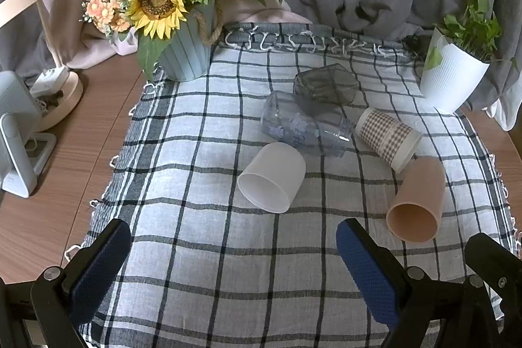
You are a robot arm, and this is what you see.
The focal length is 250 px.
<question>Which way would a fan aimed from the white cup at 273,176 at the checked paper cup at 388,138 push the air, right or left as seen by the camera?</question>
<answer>right</answer>
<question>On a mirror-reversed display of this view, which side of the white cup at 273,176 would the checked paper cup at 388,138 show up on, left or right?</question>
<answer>left</answer>
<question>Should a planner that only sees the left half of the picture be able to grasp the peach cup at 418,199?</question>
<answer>no</answer>
